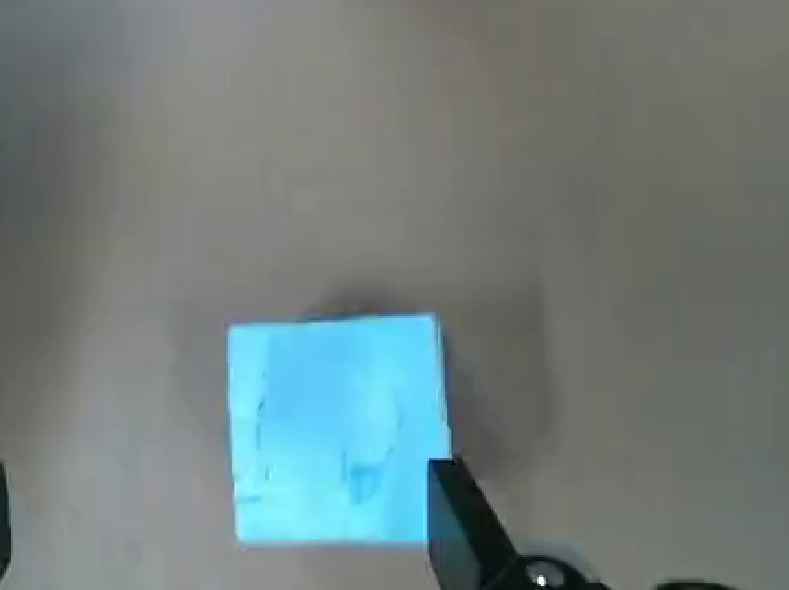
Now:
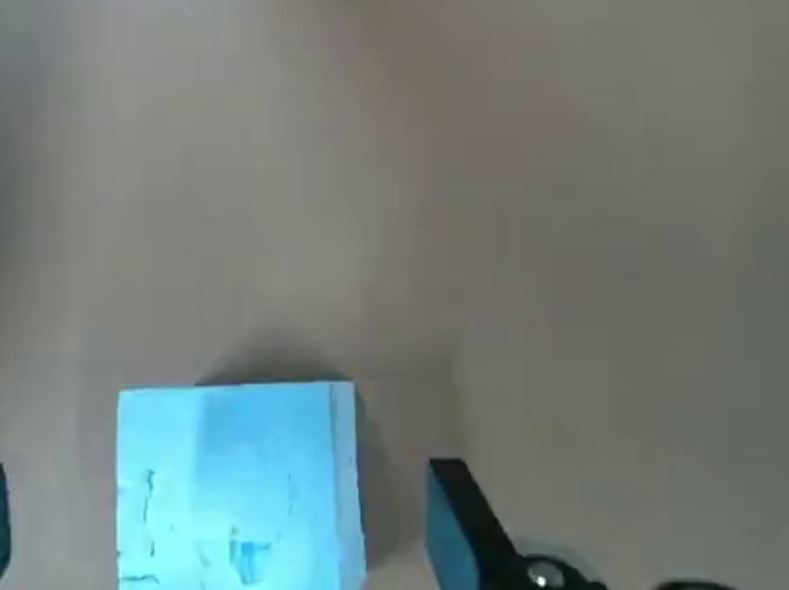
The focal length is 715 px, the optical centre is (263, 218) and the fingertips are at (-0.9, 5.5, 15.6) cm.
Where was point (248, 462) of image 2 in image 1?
[352, 391]
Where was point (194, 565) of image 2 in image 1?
[306, 487]
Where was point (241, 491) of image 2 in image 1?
[348, 419]
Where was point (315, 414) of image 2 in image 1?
[416, 346]
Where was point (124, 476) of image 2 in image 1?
[238, 407]
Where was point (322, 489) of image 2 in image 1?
[424, 415]
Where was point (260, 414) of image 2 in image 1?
[360, 347]
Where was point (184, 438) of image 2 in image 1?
[290, 371]
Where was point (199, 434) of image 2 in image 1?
[303, 367]
